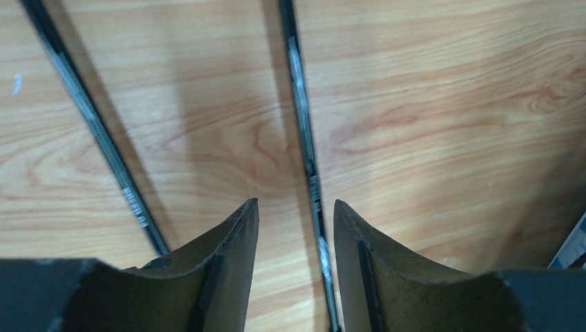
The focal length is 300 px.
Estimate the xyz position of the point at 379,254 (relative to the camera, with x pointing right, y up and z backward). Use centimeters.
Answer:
(2.2, -2.4, -8.2)

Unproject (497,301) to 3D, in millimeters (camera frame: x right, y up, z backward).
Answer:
(22, -15, -33)

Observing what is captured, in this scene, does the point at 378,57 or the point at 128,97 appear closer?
the point at 128,97

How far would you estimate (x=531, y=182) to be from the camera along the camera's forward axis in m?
0.207

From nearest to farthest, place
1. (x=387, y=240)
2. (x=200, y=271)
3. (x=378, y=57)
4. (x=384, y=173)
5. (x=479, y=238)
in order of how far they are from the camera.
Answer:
1. (x=200, y=271)
2. (x=387, y=240)
3. (x=378, y=57)
4. (x=384, y=173)
5. (x=479, y=238)

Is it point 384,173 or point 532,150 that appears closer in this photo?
point 384,173

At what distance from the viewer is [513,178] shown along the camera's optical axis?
201mm

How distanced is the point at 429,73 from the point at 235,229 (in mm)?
127

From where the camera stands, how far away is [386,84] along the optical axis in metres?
0.152

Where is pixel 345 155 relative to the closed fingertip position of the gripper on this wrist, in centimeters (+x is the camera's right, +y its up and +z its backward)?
(2.6, 2.4, -1.1)

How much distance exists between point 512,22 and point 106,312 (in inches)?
8.19

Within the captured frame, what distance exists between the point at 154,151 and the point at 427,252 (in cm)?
18.1

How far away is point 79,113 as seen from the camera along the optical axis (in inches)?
4.78

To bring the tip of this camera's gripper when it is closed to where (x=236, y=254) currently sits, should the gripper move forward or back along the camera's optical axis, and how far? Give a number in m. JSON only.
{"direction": "back", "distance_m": 0.058}

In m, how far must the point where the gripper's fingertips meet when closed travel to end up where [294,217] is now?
0.019

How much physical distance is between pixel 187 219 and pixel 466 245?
0.189 meters

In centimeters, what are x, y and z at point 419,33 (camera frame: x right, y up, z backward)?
(6.0, 6.7, -14.7)

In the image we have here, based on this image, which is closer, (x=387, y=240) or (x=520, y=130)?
(x=387, y=240)

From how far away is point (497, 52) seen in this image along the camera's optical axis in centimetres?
16.2

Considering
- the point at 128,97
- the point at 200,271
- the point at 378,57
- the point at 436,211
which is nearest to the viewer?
the point at 200,271

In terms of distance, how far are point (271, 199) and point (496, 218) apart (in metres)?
0.165

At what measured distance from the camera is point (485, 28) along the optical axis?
155 mm

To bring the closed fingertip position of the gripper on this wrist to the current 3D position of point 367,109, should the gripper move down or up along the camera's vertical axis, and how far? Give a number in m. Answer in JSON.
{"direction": "up", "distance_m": 0.048}

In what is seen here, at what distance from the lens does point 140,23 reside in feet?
0.381

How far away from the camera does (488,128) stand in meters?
0.180

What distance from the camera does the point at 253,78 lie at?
13.4 centimetres

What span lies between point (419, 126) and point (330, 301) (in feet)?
0.391
